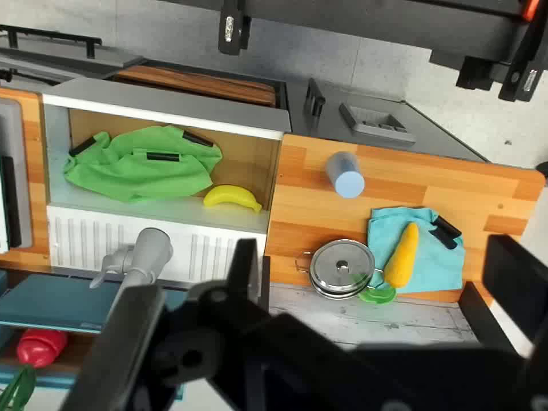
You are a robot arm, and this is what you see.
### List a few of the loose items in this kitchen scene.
Cloths, lidded pot, cup, yellow toy-like produce

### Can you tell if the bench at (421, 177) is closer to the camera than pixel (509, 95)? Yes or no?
no

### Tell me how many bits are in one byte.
Eight bits

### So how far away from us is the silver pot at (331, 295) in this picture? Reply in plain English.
The z-distance from the camera to the silver pot at (331, 295) is 65.7 cm.

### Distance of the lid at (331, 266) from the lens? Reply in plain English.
The camera sees the lid at (331, 266) at a depth of 65.2 cm.

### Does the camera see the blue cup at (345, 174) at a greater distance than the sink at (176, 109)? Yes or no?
no

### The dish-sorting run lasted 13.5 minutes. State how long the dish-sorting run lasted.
The dish-sorting run lasted 13.5 minutes.

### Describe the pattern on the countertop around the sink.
It has a wood-grain pattern of light and darker orange-brown blocks.

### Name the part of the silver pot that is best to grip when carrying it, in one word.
Handles

